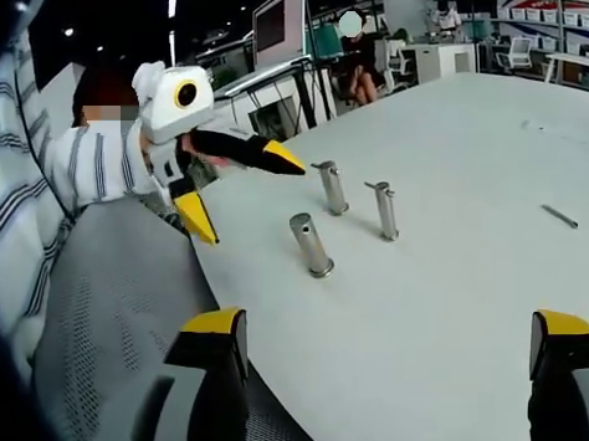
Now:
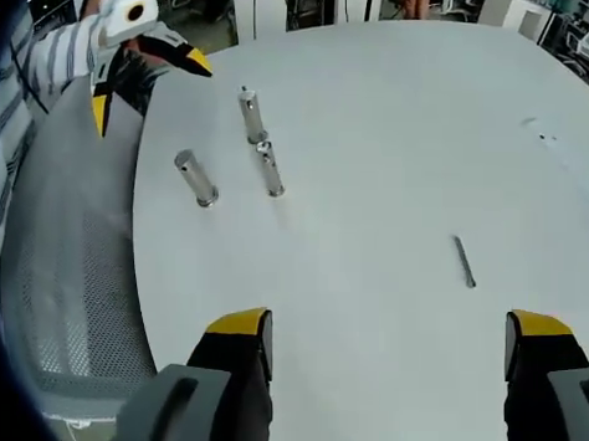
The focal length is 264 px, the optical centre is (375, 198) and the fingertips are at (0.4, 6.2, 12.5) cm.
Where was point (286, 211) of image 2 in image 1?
[409, 245]
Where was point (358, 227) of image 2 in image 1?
[475, 229]
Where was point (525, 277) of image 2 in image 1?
out of view
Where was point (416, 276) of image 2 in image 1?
[538, 238]
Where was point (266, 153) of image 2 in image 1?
[385, 191]
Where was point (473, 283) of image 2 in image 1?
[576, 224]
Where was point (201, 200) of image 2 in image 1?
[318, 272]
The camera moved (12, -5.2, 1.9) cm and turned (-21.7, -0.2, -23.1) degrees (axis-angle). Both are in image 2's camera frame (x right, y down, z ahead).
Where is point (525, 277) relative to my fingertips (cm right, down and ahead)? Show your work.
Same point in image 1: out of view, so can't triangulate
Depth by eye ≈ 23.0 cm
Right of the camera ≈ 15.2 cm
Down from the camera ≈ 8.1 cm
From the fingertips = (right, down, depth) - fingertips = (15.2, 8.1, 23.0) - (0.4, 6.2, 12.5) = (14.8, 1.9, 10.5) cm
Is that point where the fingertips would close? no
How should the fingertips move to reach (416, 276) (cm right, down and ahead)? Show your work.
Same point in image 1: (538, 238)
Lens distortion: too large to triangulate
Depth by eye ≈ 22.1 cm
Right of the camera ≈ 3.6 cm
Down from the camera ≈ 6.8 cm
From the fingertips = (right, down, depth) - fingertips = (3.6, 6.8, 22.1) - (0.4, 6.2, 12.5) = (3.2, 0.6, 9.6) cm
Is that point where the fingertips would close? no
